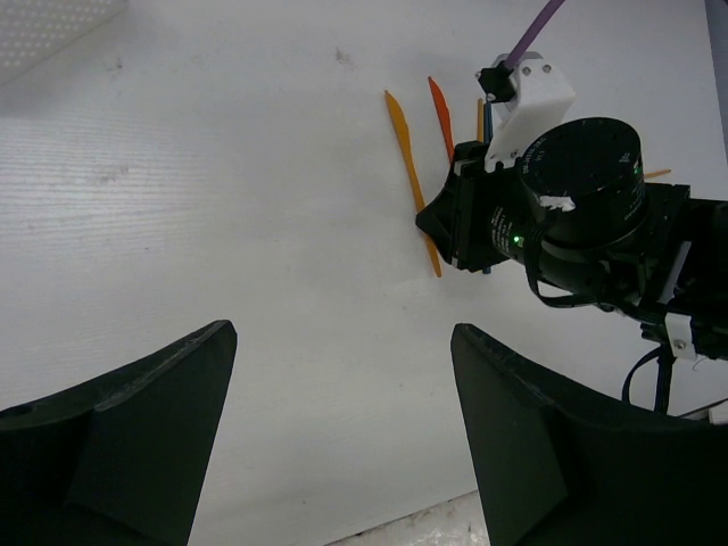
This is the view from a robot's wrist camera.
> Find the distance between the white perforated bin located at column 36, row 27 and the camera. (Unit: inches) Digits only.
11.4
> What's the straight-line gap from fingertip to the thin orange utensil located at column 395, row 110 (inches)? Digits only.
13.4
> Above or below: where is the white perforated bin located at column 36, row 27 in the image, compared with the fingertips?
above
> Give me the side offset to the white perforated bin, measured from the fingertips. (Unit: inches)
left by 8.2
